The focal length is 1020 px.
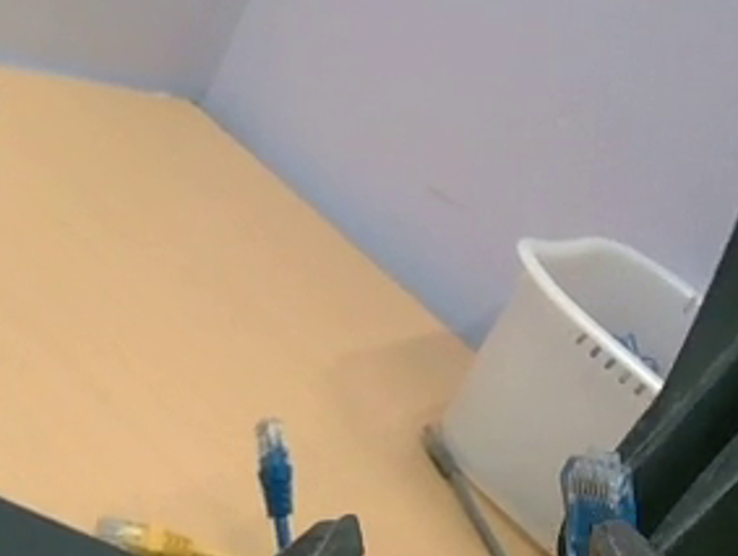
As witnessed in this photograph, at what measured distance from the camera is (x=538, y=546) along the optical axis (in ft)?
2.085

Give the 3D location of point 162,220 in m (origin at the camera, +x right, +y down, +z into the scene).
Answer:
(-0.142, -0.038, 0.757)

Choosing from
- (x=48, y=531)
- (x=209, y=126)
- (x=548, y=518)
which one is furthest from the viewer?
(x=209, y=126)

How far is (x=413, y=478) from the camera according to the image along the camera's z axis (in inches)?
24.89

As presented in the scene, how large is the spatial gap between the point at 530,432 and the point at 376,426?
0.338ft

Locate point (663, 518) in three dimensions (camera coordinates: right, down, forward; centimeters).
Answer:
(6.3, 5.1, 21.0)

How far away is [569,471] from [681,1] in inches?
27.45

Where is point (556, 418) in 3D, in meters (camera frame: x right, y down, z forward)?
(0.114, 0.085, 0.609)

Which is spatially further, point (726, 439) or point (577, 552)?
point (726, 439)

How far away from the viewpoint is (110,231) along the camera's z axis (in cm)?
70.0

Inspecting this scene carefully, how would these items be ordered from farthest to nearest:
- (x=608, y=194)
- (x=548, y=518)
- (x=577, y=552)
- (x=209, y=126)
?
1. (x=209, y=126)
2. (x=608, y=194)
3. (x=548, y=518)
4. (x=577, y=552)

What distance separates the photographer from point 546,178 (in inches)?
34.15

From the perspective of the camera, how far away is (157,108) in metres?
0.944

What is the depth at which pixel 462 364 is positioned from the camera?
82.8 cm

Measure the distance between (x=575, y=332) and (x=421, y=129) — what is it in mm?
377

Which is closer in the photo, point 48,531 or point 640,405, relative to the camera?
point 48,531

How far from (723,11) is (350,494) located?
478mm

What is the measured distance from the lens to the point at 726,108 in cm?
78.7

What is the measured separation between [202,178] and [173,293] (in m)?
0.213

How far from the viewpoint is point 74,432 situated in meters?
0.501

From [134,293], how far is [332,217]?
1.155 feet

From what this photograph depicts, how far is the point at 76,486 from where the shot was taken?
0.469 metres
